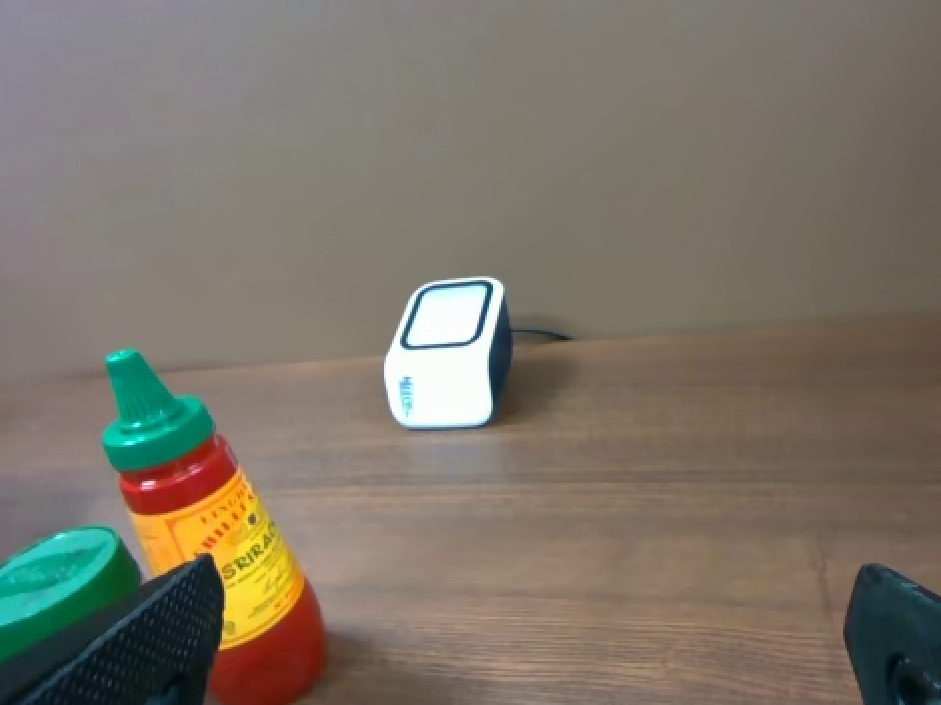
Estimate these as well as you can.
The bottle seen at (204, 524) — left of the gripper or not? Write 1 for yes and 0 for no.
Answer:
1
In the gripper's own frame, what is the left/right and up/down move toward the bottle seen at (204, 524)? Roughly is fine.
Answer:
left by 0.14 meters, then down by 0.10 meters
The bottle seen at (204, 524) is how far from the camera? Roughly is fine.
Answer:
0.27 meters
